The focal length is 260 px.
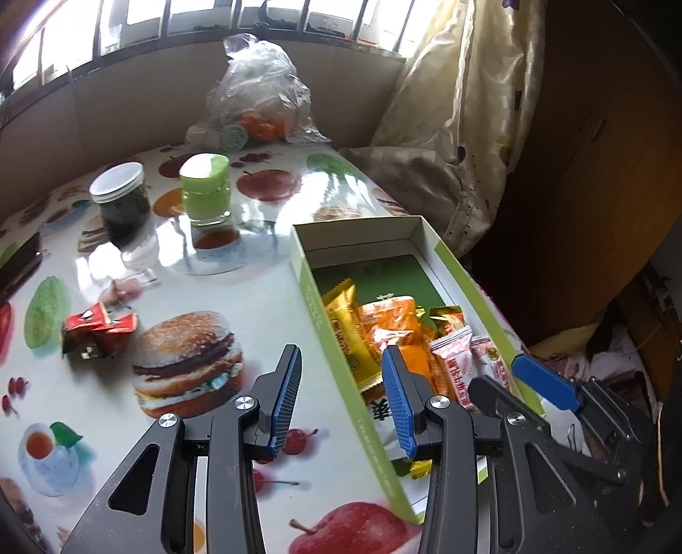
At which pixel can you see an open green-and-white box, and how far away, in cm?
(307, 272), 19.2 cm

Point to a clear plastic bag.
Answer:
(255, 93)

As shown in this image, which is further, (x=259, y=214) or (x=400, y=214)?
(x=400, y=214)

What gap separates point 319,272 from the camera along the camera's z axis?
236 mm

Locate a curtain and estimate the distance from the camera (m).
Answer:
(451, 127), 0.500 m

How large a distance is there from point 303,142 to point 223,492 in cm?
44.6

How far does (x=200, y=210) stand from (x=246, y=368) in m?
0.166

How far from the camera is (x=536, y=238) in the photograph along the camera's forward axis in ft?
2.221

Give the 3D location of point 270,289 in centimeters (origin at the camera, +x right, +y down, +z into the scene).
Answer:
(-5.9, 0.3, 22.0)

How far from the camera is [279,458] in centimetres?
14.1

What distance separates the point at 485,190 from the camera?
52.4 cm

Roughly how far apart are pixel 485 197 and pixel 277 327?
22.71 inches

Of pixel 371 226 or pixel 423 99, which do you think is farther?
pixel 423 99

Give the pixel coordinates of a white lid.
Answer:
(118, 179)

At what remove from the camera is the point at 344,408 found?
171 mm

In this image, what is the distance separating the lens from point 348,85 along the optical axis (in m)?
0.492

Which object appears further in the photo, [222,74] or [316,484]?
[222,74]

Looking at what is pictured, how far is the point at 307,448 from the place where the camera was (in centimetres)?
14.9

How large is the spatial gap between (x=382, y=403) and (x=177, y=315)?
0.171 metres

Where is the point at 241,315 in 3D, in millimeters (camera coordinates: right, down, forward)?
(-79, 24, 199)

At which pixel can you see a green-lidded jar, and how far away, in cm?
[206, 191], 22.0 cm

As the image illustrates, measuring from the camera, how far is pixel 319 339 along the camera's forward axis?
0.197m
